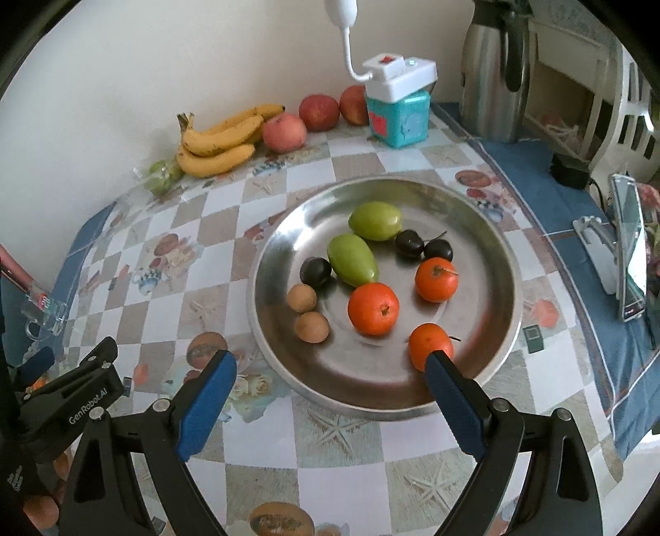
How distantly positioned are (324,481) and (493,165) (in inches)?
16.58

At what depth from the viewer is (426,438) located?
151 millimetres

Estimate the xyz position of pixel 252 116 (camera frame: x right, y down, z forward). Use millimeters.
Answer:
(-131, -286, 350)

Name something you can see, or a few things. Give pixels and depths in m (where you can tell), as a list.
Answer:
- round steel tray (487, 231): 0.198 m
- stand (597, 255)
- steel kettle (497, 70)

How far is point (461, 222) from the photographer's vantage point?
0.730 ft

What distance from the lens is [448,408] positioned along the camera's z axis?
0.083 m

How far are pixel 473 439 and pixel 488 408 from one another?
0.039 ft

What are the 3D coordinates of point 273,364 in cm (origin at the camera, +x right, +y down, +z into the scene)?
(-4.0, 5.7, 17.1)

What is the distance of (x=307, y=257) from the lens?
25.1cm

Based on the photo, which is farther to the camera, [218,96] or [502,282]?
[218,96]

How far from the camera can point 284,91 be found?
388mm

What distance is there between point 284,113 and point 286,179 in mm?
130

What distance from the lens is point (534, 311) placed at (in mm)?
176

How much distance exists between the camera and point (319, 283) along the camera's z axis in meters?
0.222

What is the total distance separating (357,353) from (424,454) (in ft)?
0.324

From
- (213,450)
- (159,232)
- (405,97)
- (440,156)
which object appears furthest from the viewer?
(159,232)

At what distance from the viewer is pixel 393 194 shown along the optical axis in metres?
0.254

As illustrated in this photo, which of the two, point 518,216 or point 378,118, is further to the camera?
point 378,118
